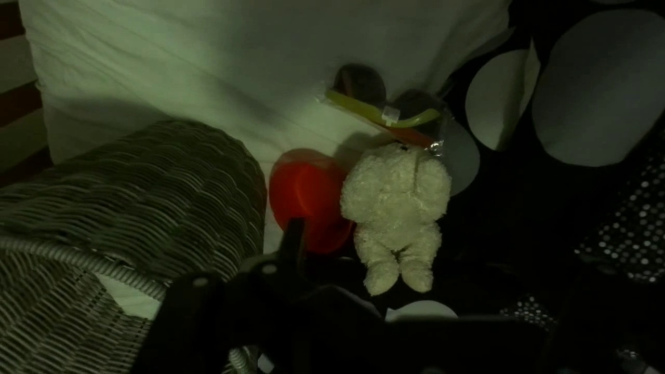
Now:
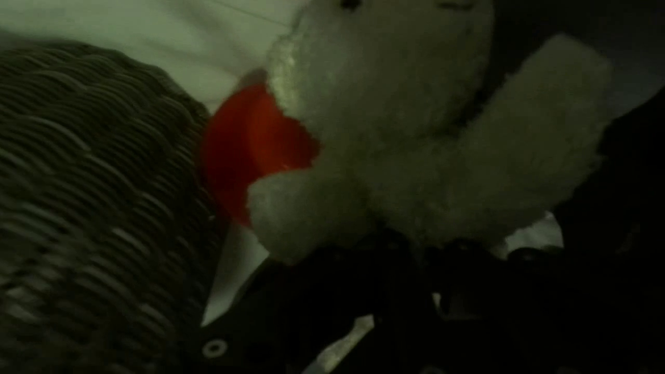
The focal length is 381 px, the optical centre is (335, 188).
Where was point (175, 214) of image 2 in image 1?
[258, 218]
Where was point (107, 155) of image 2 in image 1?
[240, 187]
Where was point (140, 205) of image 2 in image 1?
[252, 211]
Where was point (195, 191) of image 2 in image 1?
[260, 208]
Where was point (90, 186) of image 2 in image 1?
[241, 200]
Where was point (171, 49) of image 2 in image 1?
[249, 132]
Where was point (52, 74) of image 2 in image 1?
[209, 145]
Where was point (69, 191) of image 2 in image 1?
[238, 202]
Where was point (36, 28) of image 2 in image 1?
[172, 109]
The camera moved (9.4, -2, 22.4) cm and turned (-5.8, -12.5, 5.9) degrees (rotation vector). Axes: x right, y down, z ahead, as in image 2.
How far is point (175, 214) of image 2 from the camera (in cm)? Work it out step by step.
Same point in image 1: (258, 218)
Lens distortion: small
Corrected for the turn = (258, 218) rotated by (5.8, 12.5, -5.9) degrees = (344, 182)
Disparity in x = 344 - 175 = 169 px
Pixels from centre = 344 - 335 = 9 px
Depth = (focal length * move right - pixels from centre * move ahead) / disparity = (381 * 9.4 - 9 * 22.4) / 169 = (3581.4 - 201.6) / 169 = 3379.8 / 169 = 20.0 cm
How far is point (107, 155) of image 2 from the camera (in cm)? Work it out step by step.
Same point in image 1: (240, 187)
Lens distortion: small
Corrected for the turn = (240, 187) rotated by (5.8, 12.5, -5.9) degrees = (323, 154)
Disparity in x = 323 - 107 = 216 px
Pixels from centre = 323 - 335 = -12 px
Depth = (focal length * move right - pixels from centre * move ahead) / disparity = (381 * 9.4 - (-12) * 22.4) / 216 = (3581.4 - (-268.8)) / 216 = 3850.2 / 216 = 17.8 cm
